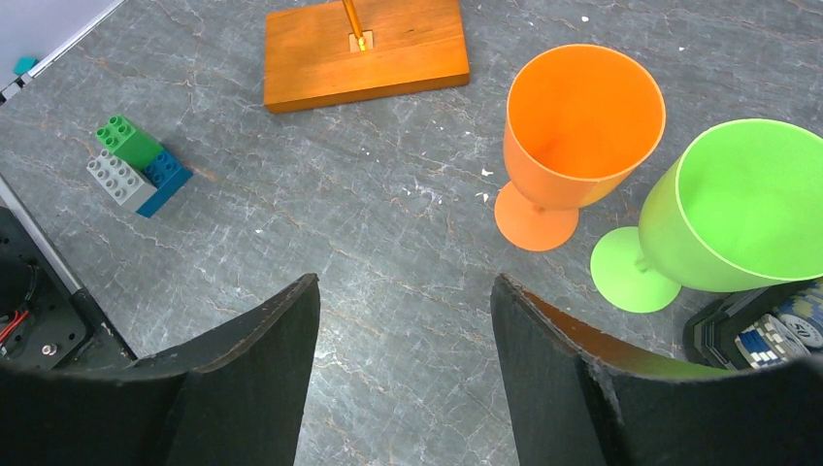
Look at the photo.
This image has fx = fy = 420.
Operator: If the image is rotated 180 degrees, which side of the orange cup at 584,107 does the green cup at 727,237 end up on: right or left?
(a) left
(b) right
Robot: a
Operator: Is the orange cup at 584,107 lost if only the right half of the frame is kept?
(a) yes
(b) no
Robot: b
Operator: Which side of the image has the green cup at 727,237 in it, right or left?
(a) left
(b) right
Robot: b
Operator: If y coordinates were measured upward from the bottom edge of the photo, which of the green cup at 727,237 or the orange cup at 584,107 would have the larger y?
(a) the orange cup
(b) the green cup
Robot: a
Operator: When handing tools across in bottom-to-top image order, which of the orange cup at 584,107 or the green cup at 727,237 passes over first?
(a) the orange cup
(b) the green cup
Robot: b
